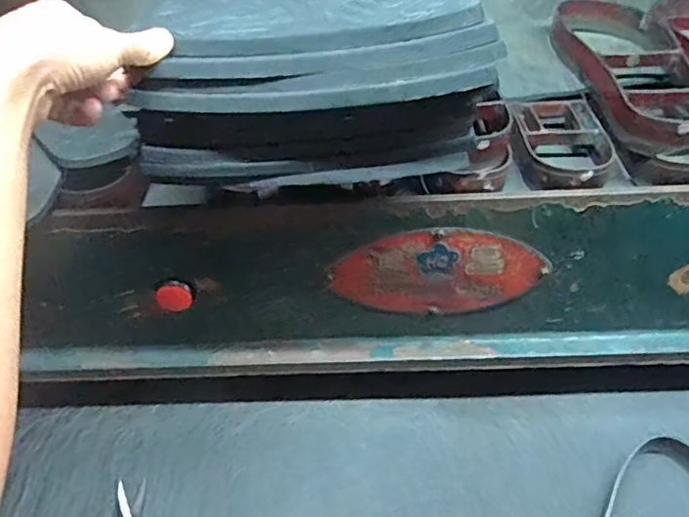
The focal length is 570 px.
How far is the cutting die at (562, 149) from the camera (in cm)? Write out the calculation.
Edges: (511, 145), (613, 146)
True size ~ 11.1 cm
Size in the image = sqrt((613 - 511)**2 + (146 - 145)**2) = 102 px
Distance = focal length * true size / size in the image = 570 * 11.1 / 102 = 62.0 cm
